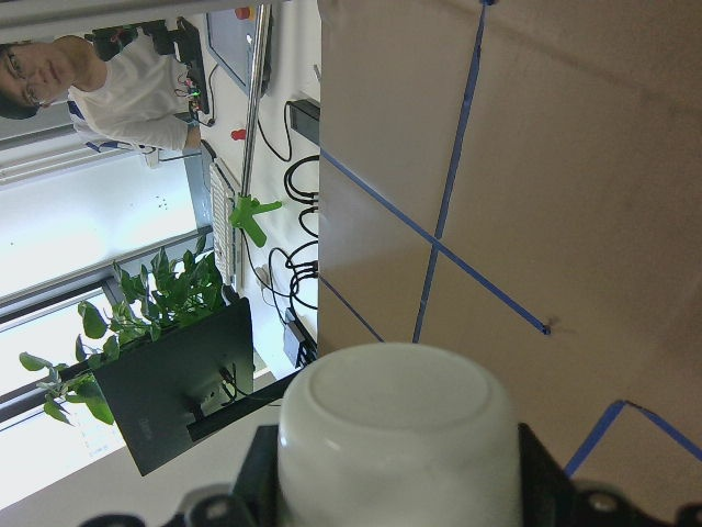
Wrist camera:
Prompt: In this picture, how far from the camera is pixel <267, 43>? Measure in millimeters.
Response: Somewhere near 835 mm.

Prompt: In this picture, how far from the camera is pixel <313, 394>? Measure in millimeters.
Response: Somewhere near 132 mm.

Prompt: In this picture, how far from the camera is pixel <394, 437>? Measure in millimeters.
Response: Somewhere near 117 mm.

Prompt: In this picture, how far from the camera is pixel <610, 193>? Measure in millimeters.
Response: Somewhere near 385 mm.

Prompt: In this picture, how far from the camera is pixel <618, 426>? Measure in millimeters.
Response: Somewhere near 463 mm.

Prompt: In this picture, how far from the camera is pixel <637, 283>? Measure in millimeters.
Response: Somewhere near 394 mm.

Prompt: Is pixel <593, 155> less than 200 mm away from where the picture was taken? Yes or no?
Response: no

